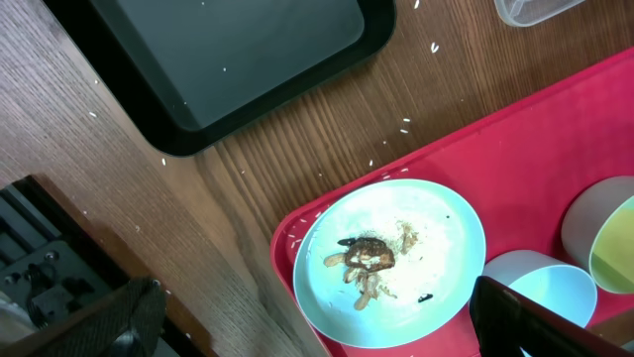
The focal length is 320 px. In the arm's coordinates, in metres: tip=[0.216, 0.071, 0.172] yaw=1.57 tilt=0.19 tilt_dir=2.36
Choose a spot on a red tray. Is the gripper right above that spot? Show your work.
Red tray: pixel (520, 162)
Where the gripper would land: (287, 149)
Offset right in the picture: about 0.219 m
Offset up in the picture: about -0.017 m
Picture right, in the arm's axes = (cos(yaw), sin(yaw)) = (cos(1.57), sin(1.57)) = (0.001, 1.000)
Picture up, in the arm's axes = (-sin(yaw), cos(yaw)) = (-1.000, 0.001)
Move = offset right * picture right + offset up * picture up = 0.219 * (0.001, 1.000) + (-0.017) * (-1.000, 0.001) = (0.017, 0.219) m
Goal = tip + move = (0.216, 0.071) + (0.017, 0.219) = (0.233, 0.290) m
Length of the move = sqrt(0.017^2 + 0.219^2) = 0.220 m
Lined up (within 0.02 m)? 0.220 >= 0.02, so no
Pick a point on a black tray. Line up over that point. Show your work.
Black tray: pixel (172, 128)
Where the gripper would land: (287, 149)
Offset right in the picture: about -0.088 m
Offset up in the picture: about 0.020 m
Picture right, in the arm's axes = (cos(yaw), sin(yaw)) = (cos(1.57), sin(1.57)) = (0.001, 1.000)
Picture up, in the arm's axes = (-sin(yaw), cos(yaw)) = (-1.000, 0.001)
Move = offset right * picture right + offset up * picture up = -0.088 * (0.001, 1.000) + 0.020 * (-1.000, 0.001) = (-0.020, -0.088) m
Goal = tip + move = (0.216, 0.071) + (-0.020, -0.088) = (0.196, -0.017) m
Length of the move = sqrt((-0.020)^2 + (-0.088)^2) = 0.090 m
Lined up before the move (within 0.02 m)? 0.090 >= 0.02, so no
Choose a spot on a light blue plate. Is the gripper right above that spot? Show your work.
Light blue plate: pixel (383, 326)
Where the gripper would land: (287, 149)
Offset right in the picture: about 0.095 m
Offset up in the picture: about -0.190 m
Picture right, in the arm's axes = (cos(yaw), sin(yaw)) = (cos(1.57), sin(1.57)) = (0.001, 1.000)
Picture up, in the arm's axes = (-sin(yaw), cos(yaw)) = (-1.000, 0.001)
Move = offset right * picture right + offset up * picture up = 0.095 * (0.001, 1.000) + (-0.190) * (-1.000, 0.001) = (0.190, 0.095) m
Goal = tip + move = (0.216, 0.071) + (0.190, 0.095) = (0.406, 0.166) m
Length of the move = sqrt(0.190^2 + 0.095^2) = 0.212 m
Lined up (within 0.02 m)? 0.212 >= 0.02, so no
